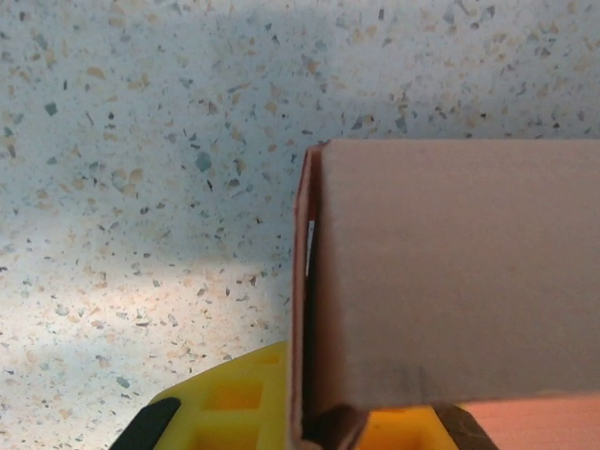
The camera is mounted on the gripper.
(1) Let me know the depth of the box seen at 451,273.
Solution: 0.044m
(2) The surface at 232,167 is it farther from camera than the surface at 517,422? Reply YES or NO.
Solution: NO
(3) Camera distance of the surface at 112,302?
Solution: 0.114m
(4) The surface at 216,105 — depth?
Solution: 0.093m
